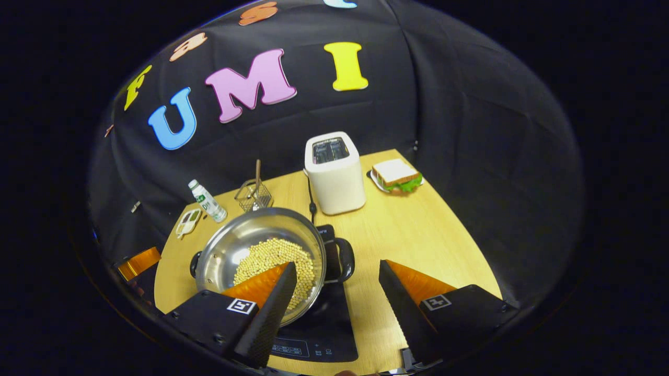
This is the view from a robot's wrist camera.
### Work out which of the spot at [471, 226] and the spot at [250, 77] is closer to the camera. Answer in a sentence.
The spot at [250, 77] is nearer.

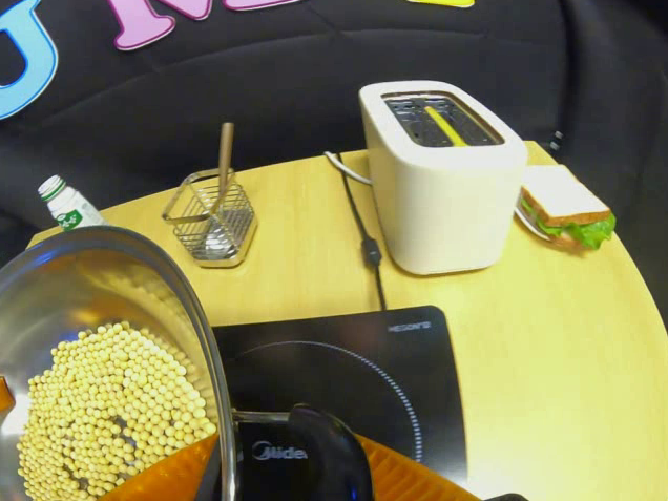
### Work out which of the spot at [434, 270] and the spot at [216, 95] is closer to the camera. Answer in a sentence.
The spot at [434, 270] is nearer.

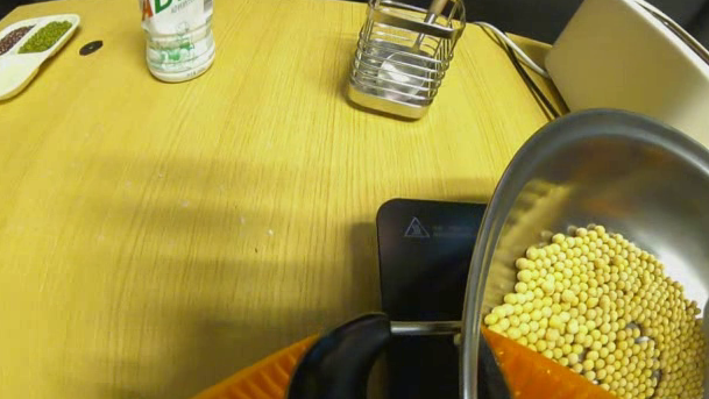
### Work out which of the spot at [190, 271] and the spot at [262, 121] is closer to the camera. Answer in a sentence.
The spot at [190, 271] is nearer.

